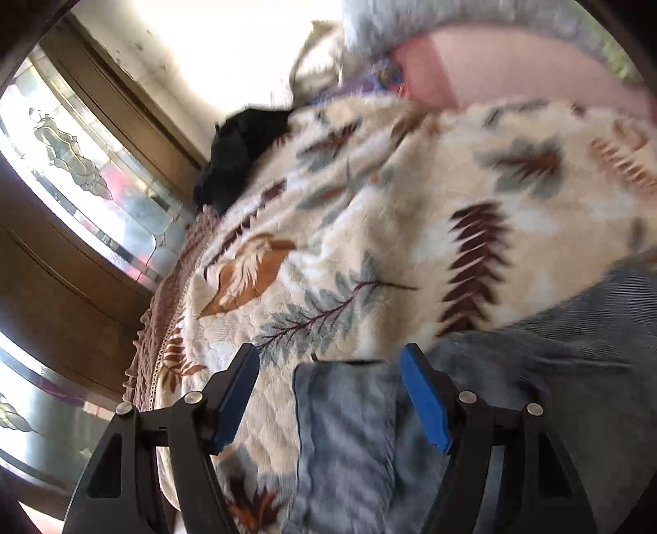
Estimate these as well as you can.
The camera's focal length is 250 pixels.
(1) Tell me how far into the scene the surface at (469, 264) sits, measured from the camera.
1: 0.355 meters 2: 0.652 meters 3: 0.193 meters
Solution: 3
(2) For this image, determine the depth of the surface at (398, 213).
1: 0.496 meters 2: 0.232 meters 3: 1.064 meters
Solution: 2
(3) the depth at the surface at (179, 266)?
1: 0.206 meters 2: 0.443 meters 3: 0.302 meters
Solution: 2
